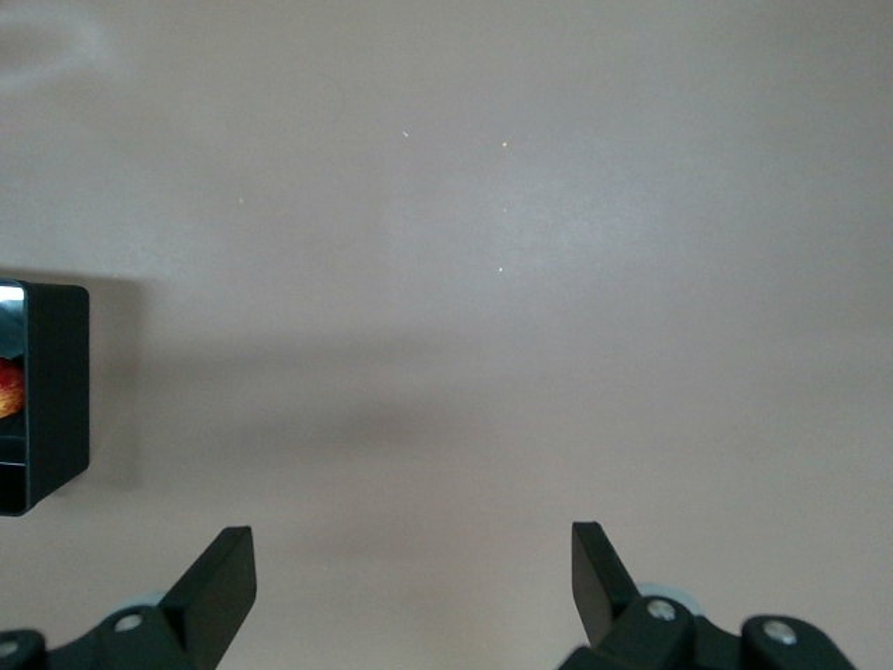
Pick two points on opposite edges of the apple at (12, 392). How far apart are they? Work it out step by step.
Real span ≈ 5.8 cm
Edge pixels: (12, 362), (12, 413)
Apparent span = 413 - 362 = 51 px
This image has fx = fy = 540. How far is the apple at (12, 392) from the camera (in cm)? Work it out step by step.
Depth = focal length * real span / apparent span = 540 * 5.8 / 51 = 61.4 cm
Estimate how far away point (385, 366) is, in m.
0.619
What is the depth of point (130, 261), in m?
0.617
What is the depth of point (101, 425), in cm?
64.0
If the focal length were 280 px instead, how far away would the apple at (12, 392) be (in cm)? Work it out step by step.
Depth = focal length * real span / apparent span = 280 * 5.8 / 51 = 31.8 cm
